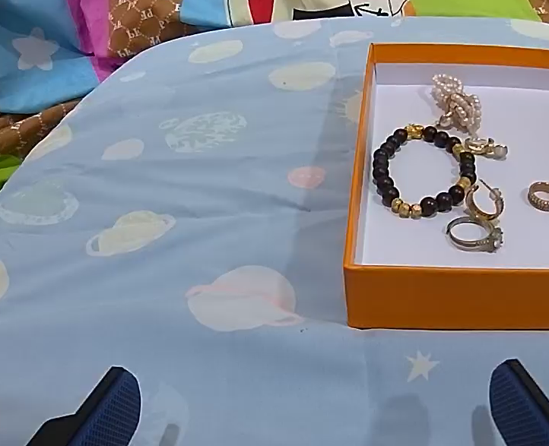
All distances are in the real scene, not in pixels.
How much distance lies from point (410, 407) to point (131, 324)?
112mm

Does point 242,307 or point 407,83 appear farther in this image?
point 407,83

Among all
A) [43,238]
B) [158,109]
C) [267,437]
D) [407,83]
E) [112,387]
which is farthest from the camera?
[158,109]

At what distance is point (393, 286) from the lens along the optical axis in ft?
0.473

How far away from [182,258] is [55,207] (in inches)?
4.20

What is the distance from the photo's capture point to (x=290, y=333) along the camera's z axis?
0.166 m

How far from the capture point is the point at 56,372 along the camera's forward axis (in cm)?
16.7

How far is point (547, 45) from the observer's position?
13.35 inches

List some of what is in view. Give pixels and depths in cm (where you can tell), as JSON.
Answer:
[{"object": "bead bracelet", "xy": [414, 170]}, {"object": "light blue planet-print cloth", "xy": [235, 212], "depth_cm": 22.5}]

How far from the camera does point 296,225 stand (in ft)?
0.693

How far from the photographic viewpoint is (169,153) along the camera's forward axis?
0.279m

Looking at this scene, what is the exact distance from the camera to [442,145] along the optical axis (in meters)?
0.238

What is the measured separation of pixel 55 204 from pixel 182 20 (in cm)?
32.8

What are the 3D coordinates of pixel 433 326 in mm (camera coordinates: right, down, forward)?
(55, 36, 154)

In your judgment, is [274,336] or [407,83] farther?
[407,83]

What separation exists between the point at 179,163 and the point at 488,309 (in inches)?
7.43

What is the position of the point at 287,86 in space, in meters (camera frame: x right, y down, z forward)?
(0.009, -0.097, 0.324)

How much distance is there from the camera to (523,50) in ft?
0.892
